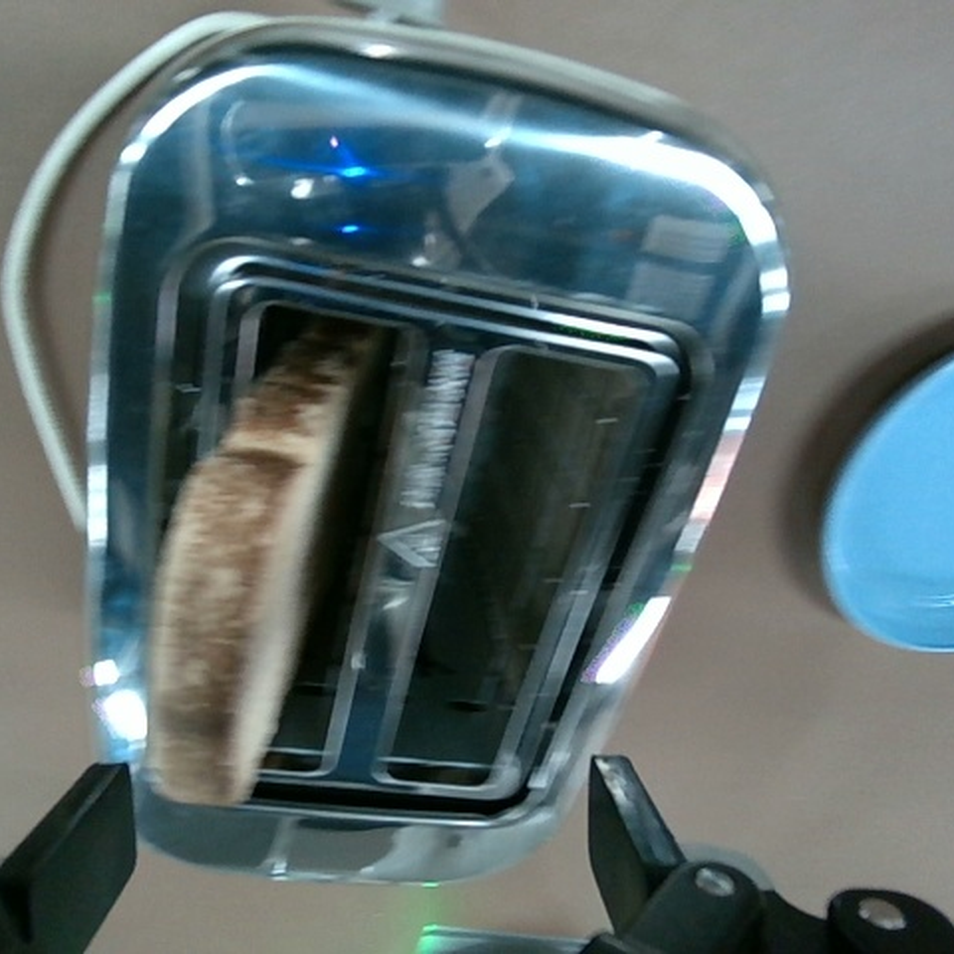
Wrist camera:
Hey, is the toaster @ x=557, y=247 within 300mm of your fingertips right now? yes
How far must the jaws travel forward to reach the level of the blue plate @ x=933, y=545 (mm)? 263mm
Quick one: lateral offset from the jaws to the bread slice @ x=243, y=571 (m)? left by 0.02m
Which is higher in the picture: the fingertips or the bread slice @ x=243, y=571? the bread slice @ x=243, y=571
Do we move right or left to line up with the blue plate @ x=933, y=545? right
